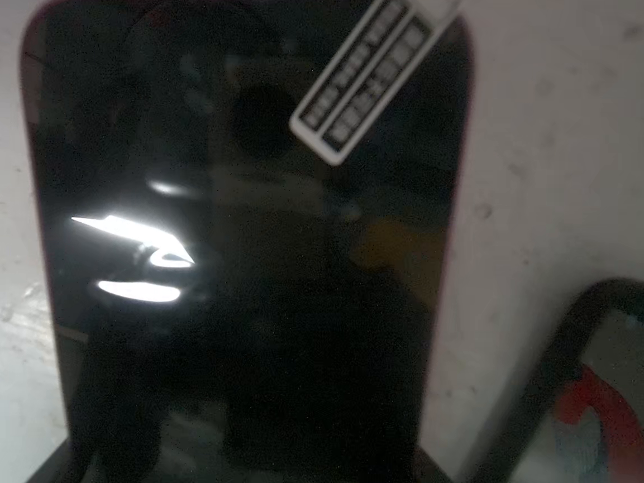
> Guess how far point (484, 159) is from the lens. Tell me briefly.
I'd estimate 9.6 cm.
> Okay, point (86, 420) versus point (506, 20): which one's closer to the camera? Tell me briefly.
The closer one is point (86, 420).
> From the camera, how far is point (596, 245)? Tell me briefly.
Looks like 10.6 cm.
